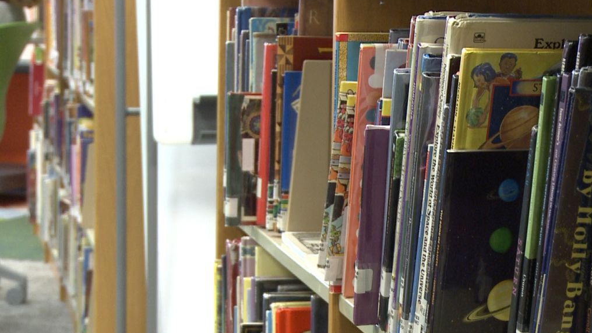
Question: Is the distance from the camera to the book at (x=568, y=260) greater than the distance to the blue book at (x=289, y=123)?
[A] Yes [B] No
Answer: B

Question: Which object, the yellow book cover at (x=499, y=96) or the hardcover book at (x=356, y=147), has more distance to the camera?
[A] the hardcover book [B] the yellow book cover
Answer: A

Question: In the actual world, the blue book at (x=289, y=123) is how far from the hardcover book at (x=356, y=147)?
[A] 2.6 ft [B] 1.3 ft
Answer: B

